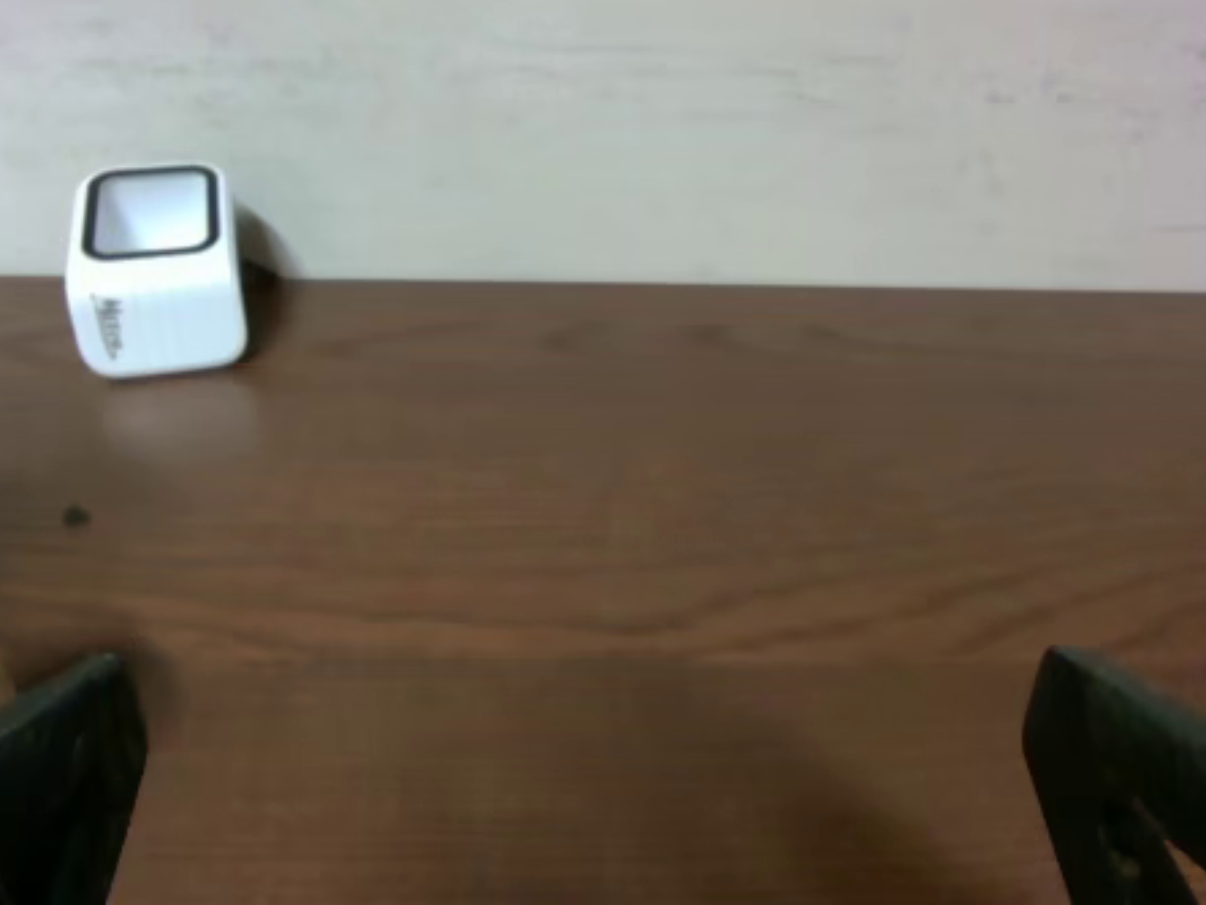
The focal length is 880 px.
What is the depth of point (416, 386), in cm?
48.5
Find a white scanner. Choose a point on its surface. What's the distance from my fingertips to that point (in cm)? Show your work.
Where the fingertips would meet: at (570, 737), depth ~ 9.5 cm
White scanner: at (158, 269), depth ~ 46.7 cm
Ahead = object depth - fingertip depth = 46.7 - 9.5 = 37.2 cm
Right of the fingertips ~ -22.0 cm
Down from the fingertips ~ -11.2 cm
Total distance = sqrt(ahead**2 + right**2 + down**2) = sqrt(37.2**2 + (-22.0)**2 + (-11.2)**2) = 44.6 cm
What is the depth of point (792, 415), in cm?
46.5
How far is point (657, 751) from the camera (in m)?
0.283
